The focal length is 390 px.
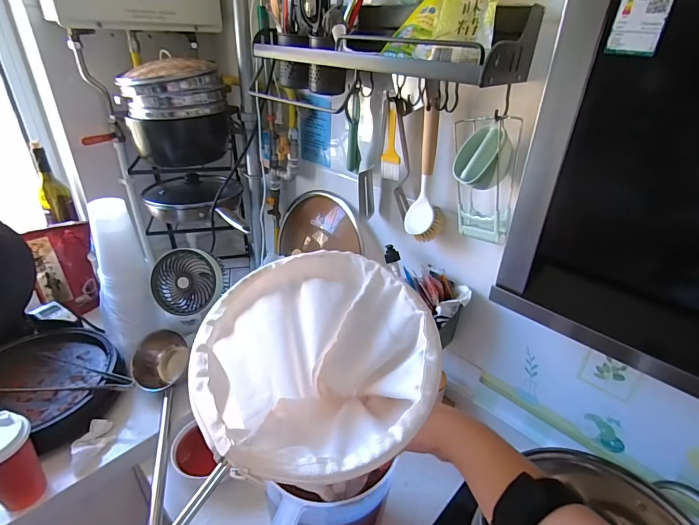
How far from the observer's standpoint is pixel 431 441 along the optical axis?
0.330 m

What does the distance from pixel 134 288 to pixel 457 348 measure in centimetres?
66.4

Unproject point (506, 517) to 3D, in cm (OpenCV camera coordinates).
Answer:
(10.9, 17.8, 27.4)

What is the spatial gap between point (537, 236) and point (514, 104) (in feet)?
0.641

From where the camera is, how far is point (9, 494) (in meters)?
0.604

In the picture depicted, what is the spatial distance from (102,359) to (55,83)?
2.127 ft

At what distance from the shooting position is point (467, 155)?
60.0 centimetres

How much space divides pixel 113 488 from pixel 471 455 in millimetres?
711

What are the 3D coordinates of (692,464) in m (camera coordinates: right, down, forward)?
(0.516, 0.305, 0.594)

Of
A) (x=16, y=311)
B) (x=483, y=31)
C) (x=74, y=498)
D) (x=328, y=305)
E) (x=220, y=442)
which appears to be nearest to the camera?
(x=220, y=442)

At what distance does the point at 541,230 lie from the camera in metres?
0.531

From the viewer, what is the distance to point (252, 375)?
0.372 metres

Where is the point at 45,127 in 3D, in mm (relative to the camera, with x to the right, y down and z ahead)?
(-790, -352, 1026)

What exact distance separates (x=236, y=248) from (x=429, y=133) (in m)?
0.880

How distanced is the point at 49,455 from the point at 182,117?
2.289 feet

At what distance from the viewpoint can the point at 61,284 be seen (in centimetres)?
96.3

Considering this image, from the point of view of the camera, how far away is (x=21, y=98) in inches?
39.30

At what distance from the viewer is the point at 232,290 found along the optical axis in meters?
0.348

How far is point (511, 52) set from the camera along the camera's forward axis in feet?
1.599

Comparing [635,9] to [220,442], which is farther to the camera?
[635,9]

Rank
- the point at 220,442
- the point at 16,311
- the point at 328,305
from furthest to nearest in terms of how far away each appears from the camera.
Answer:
the point at 16,311 → the point at 328,305 → the point at 220,442

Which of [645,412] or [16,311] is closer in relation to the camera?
[645,412]

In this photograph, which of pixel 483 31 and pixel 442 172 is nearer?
pixel 483 31
